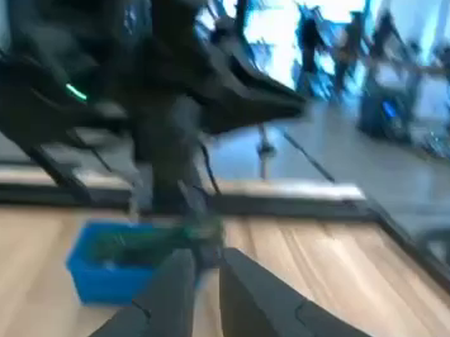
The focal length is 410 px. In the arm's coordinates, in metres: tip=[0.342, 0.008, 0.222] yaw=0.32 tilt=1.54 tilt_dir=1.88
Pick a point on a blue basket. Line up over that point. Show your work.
Blue basket: at (128, 259)
Where the gripper would land: below the image
Gap right in the image ≈ -0.044 m
Gap up in the image ≈ 0.303 m
Image right, in the arm's axes = (cos(yaw), sin(yaw)) = (cos(0.32), sin(0.32)) = (0.949, 0.315)
Image up, in the arm's axes = (-sin(yaw), cos(yaw)) = (-0.315, 0.949)
Move = gap right * image right + gap up * image up = -0.044 * (0.949, 0.315) + 0.303 * (-0.315, 0.949) = (-0.137, 0.274) m
New position = tip + move = (0.342, 0.008) + (-0.137, 0.274) = (0.205, 0.282) m
Length of the move = sqrt((-0.137)^2 + 0.274^2) = 0.306 m
Lined up to begin with (within 0.02 m)? 0.306 >= 0.02, so no
